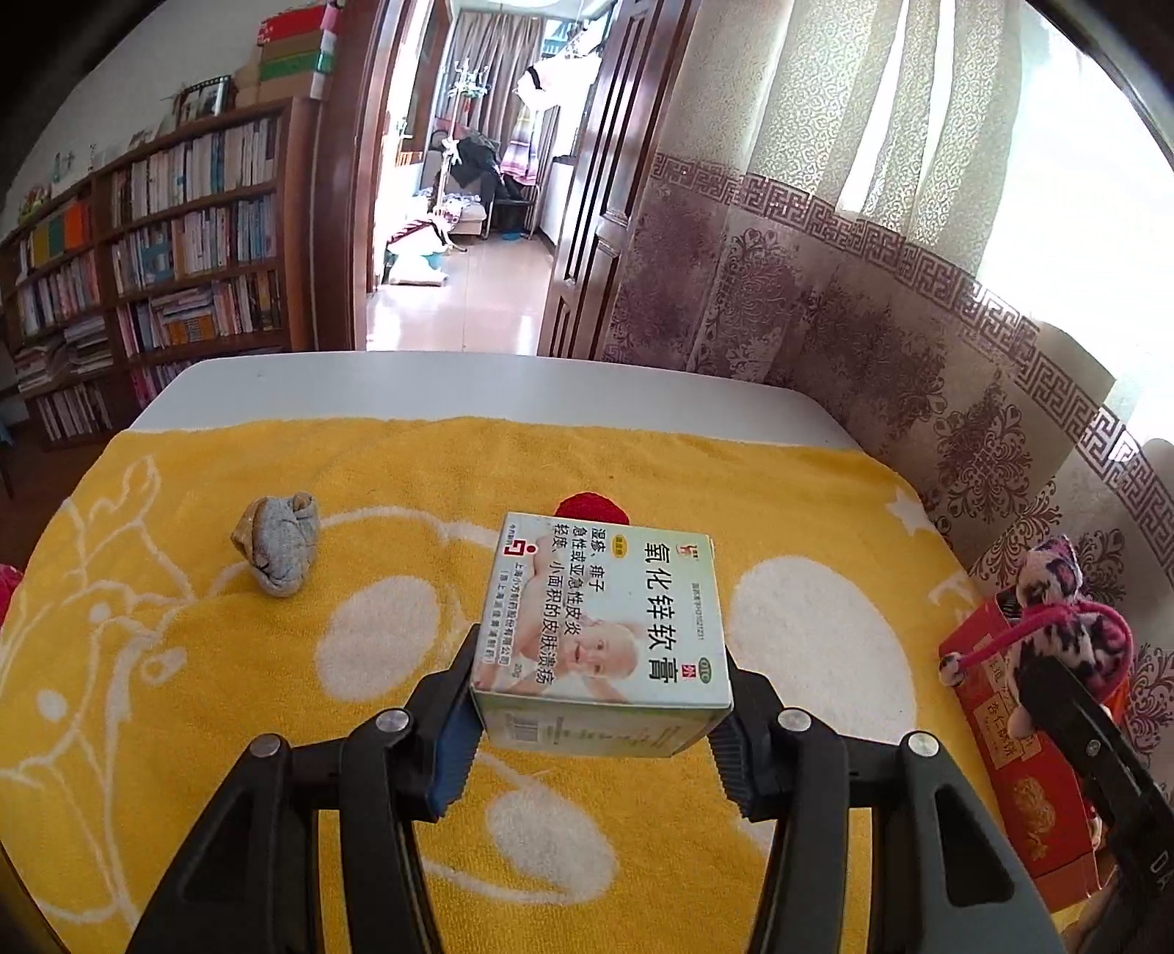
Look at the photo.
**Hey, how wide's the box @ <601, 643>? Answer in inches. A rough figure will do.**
2 in

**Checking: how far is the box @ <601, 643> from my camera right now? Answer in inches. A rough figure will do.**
3 in

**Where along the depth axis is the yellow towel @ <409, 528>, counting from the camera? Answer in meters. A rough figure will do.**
0.24 m

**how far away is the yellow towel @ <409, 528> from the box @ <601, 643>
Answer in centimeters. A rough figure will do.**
19 cm

